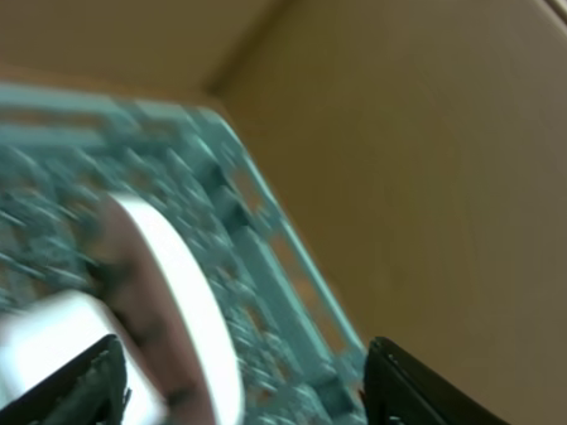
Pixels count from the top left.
> What is the true 3D distance from the point at x=196, y=112 to the point at x=373, y=67 in m? Tell me briefly.
The point at x=373, y=67 lies at a distance from the point at x=196, y=112 of about 0.280 meters.
> What's the camera depth reading for the point at x=196, y=112 in m? Tell me briefly.
The point at x=196, y=112 has a depth from the camera of 0.493 meters.
> From this vantage point, how far off is the point at x=43, y=281 in m? Tell me briefly.
From where the picture was taken, the point at x=43, y=281 is about 0.326 meters away.
> From where this photo was taken, how far away is the point at x=125, y=24 in m? Tell me briefly.
In this image, the depth of the point at x=125, y=24 is roughly 0.500 meters.
> Measured from the camera, is the point at x=222, y=362 farther than the point at x=373, y=67? Answer yes or no.
No
